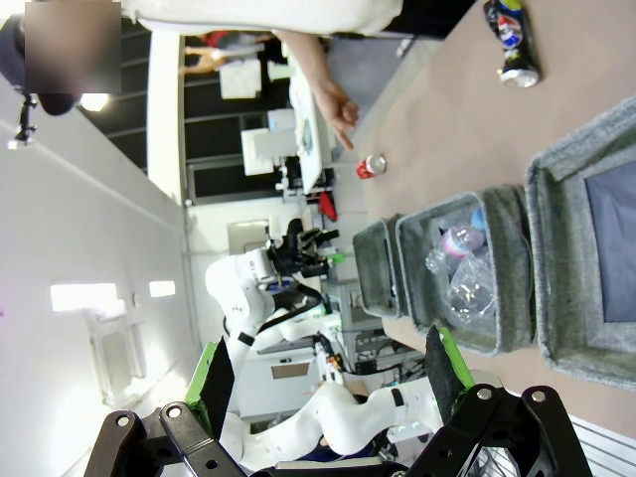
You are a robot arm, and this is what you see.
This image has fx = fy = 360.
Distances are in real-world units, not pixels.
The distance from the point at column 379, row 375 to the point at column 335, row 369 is 0.35 m.
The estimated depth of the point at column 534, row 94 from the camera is 0.37 m.
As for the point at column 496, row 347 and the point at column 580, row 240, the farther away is the point at column 496, row 347.
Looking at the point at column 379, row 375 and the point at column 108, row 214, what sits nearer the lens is the point at column 379, row 375.
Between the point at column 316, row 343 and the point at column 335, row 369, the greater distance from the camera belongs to the point at column 316, row 343.
